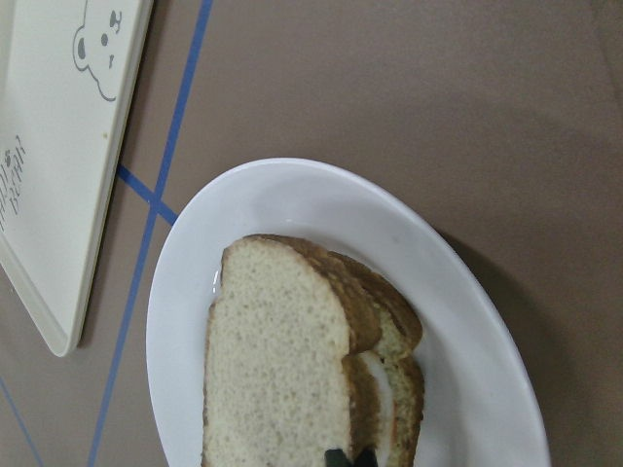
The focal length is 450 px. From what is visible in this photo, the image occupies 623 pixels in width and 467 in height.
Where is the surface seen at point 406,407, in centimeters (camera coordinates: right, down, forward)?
(3.7, 7.0, 17.9)

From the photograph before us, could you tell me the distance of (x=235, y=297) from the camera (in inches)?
7.41

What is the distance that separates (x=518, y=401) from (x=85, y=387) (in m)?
0.407

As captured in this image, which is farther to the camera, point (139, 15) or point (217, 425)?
point (139, 15)

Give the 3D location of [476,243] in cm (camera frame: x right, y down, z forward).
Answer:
(6.5, 0.5, 17.8)

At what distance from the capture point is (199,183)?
289mm

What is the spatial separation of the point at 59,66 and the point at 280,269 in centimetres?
35.9

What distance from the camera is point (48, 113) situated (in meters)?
0.426

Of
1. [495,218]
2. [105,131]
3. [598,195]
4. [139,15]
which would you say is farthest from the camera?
[105,131]

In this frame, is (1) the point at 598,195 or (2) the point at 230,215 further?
(2) the point at 230,215

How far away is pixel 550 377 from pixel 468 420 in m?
0.034

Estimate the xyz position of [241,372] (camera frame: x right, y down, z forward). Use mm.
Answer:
(-29, 58, 185)

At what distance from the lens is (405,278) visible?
0.572 ft

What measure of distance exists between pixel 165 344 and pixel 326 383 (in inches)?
6.11

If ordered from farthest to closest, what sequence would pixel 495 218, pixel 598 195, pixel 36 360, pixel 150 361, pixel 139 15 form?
pixel 36 360 > pixel 139 15 > pixel 150 361 > pixel 495 218 > pixel 598 195

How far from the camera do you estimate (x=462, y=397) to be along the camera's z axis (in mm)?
168

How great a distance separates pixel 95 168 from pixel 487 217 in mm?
319

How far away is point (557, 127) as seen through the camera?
15.7 centimetres

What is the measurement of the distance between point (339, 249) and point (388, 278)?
0.094 ft

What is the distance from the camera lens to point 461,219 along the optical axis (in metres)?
0.181

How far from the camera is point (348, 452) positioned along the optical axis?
5.36 inches

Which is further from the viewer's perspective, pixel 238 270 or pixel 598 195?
pixel 238 270

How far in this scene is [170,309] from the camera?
0.866 ft
